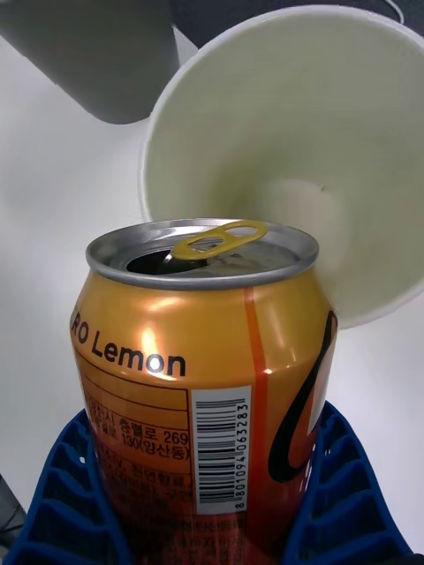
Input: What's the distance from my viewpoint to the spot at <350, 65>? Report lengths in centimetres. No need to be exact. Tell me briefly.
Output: Looking through the camera, the spot at <350, 65> is about 26 cm away.
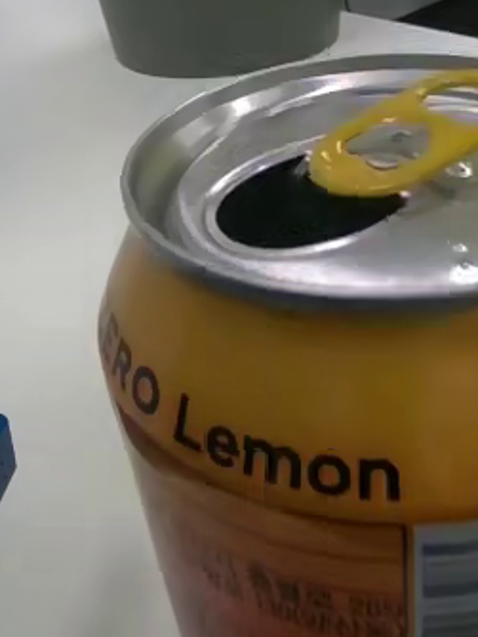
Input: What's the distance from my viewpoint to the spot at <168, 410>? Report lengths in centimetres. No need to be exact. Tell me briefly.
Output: Looking through the camera, the spot at <168, 410> is about 7 cm away.
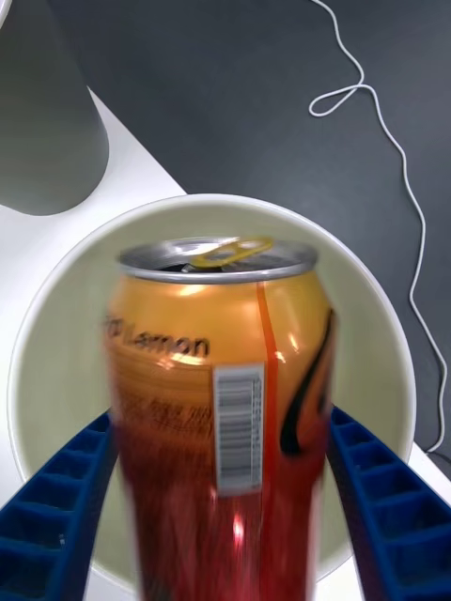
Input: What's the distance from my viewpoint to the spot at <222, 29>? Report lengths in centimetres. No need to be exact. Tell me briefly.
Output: Looking through the camera, the spot at <222, 29> is about 53 cm away.
